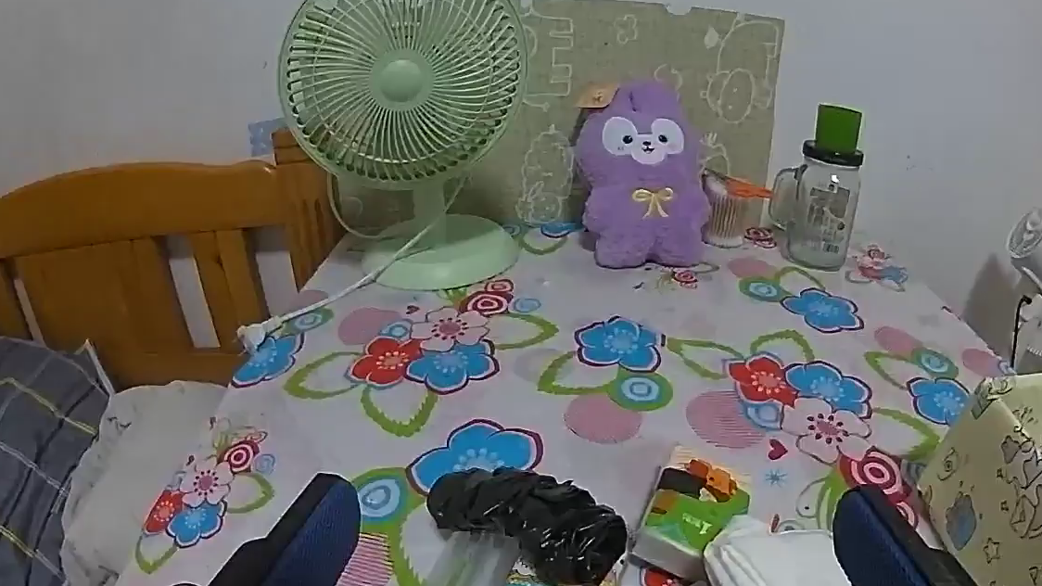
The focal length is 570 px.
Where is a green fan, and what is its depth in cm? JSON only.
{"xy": [404, 59], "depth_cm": 40.2}
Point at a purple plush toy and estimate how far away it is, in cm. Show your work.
Location: (646, 210)
Endpoints: (588, 181), (699, 169)
Size in the image = sqrt((699 - 588)^2 + (181 - 169)^2) = 112 px
True size: about 12.4 cm
Distance from the camera = focal length * true size / size in the image = 570 * 12.4 / 112 = 63.1 cm
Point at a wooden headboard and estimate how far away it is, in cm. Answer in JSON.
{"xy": [121, 231], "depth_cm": 60.9}
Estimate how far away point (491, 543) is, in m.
0.29
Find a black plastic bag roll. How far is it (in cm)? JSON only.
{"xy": [569, 536], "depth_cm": 23.3}
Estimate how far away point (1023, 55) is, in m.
0.64
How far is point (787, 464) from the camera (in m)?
0.35
